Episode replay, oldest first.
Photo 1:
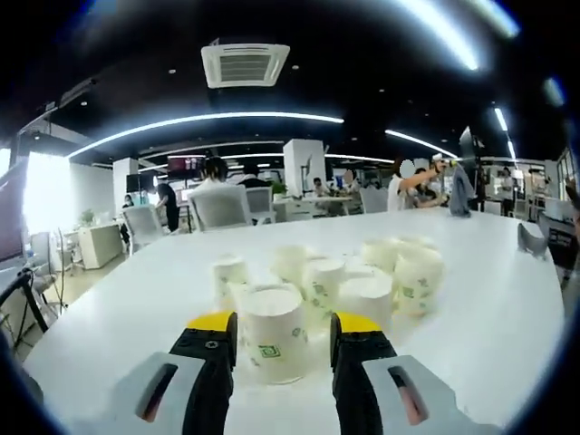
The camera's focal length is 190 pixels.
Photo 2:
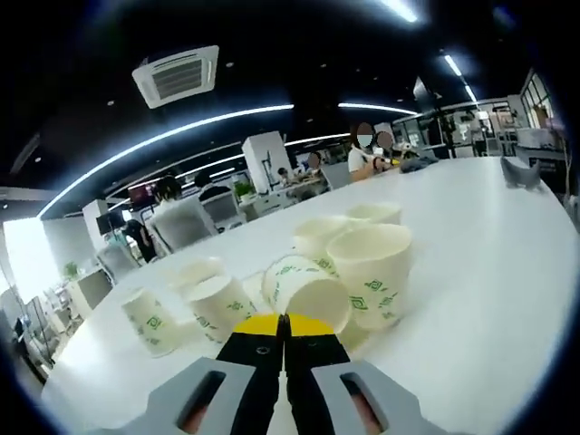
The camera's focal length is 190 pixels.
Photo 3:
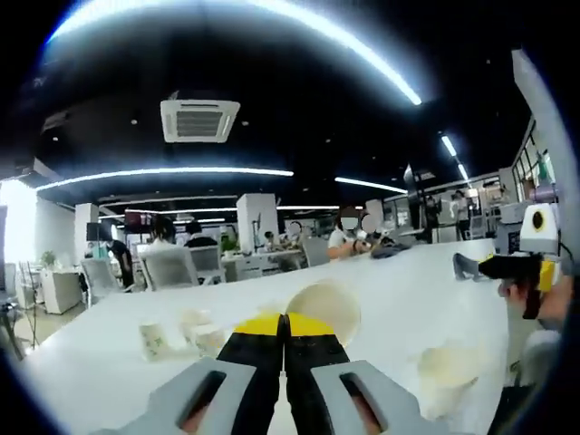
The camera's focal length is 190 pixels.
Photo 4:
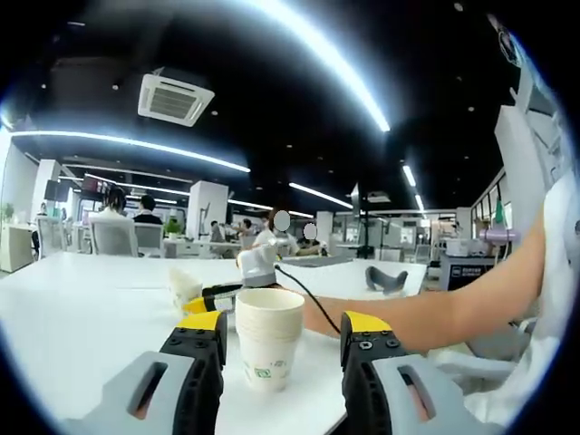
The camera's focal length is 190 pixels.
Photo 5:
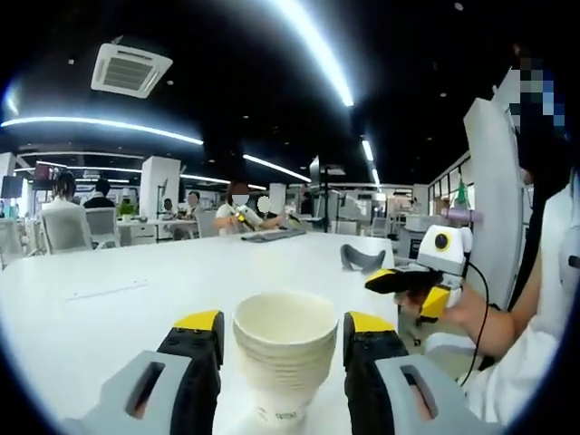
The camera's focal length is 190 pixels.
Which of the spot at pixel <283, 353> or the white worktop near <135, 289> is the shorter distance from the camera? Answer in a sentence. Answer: The nearer one is the spot at pixel <283, 353>.
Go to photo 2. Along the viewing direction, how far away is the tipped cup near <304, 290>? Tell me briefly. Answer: About 0.4 feet from the camera.
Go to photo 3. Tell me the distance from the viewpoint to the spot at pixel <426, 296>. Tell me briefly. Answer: Close to 1.4 feet.
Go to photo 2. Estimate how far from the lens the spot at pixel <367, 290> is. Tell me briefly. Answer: About 0.4 feet from the camera.
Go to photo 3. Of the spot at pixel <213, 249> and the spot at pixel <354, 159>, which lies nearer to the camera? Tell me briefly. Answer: The spot at pixel <213, 249>, I think.
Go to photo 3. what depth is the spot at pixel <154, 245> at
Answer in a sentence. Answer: It's 3.6 feet away.
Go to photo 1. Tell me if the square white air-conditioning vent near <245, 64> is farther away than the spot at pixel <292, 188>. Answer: nope
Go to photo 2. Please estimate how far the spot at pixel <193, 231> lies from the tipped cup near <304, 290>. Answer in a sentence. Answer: The distance is about 3.8 feet.
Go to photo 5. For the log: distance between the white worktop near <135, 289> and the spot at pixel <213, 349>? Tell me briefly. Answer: Just about 1.5 feet.
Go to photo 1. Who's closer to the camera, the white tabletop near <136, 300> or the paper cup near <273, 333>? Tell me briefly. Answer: the paper cup
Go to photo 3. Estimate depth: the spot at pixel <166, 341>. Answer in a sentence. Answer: I'd say 0.9 feet.
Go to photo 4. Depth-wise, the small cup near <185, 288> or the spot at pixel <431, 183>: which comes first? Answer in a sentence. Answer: It's the small cup near <185, 288>.
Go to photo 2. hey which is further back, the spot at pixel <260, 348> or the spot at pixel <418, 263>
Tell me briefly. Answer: the spot at pixel <418, 263>
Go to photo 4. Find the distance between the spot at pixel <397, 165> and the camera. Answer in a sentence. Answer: I'd estimate 11.5 feet.
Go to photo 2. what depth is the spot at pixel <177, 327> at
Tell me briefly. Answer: 0.7 feet from the camera.
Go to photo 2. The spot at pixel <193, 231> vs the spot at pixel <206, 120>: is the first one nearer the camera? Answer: yep
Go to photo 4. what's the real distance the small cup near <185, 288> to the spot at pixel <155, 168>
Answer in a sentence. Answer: The distance is about 17.1 feet.
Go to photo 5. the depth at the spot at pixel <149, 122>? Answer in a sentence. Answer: That's 7.9 feet.
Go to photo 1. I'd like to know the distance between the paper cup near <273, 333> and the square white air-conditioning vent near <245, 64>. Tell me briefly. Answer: About 8.2 feet apart.
